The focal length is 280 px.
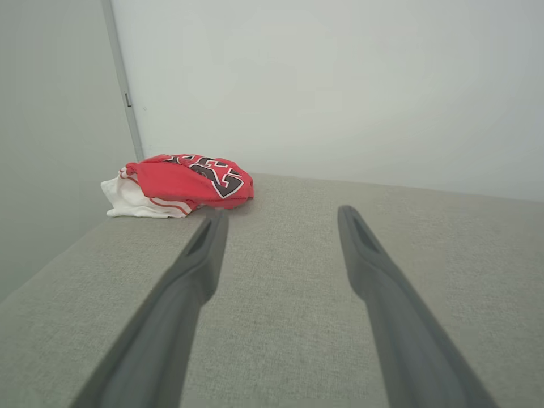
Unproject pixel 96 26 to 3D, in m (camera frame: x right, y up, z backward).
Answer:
(-0.412, 0.415, -0.650)

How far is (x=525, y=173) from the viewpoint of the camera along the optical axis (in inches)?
24.43

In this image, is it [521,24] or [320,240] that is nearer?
[320,240]

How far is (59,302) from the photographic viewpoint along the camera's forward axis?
0.969 ft

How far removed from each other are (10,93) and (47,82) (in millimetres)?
79

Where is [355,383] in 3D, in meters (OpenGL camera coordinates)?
(0.064, -0.138, -0.208)

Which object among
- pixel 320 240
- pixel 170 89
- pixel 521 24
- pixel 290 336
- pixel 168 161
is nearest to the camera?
pixel 290 336

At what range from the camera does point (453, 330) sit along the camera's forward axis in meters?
0.235

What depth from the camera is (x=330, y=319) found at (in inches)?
9.93

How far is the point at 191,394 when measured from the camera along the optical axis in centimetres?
21.3

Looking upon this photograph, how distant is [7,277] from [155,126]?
1.592 ft

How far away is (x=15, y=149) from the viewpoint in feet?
1.742

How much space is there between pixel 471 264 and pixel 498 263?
1.34 inches

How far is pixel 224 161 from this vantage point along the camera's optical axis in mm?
445

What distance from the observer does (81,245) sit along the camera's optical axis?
0.385 m

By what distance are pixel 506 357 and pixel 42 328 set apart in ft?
1.362

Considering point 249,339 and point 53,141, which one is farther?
point 53,141

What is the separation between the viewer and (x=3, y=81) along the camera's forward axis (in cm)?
49.2

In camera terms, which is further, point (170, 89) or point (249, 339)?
point (170, 89)

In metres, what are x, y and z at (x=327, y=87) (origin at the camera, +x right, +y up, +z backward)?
(0.133, 0.282, -0.653)

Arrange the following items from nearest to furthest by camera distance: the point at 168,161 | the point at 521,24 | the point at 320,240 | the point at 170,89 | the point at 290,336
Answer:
the point at 290,336
the point at 320,240
the point at 168,161
the point at 521,24
the point at 170,89

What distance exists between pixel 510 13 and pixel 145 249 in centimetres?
79.8

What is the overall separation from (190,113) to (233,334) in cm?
66.7
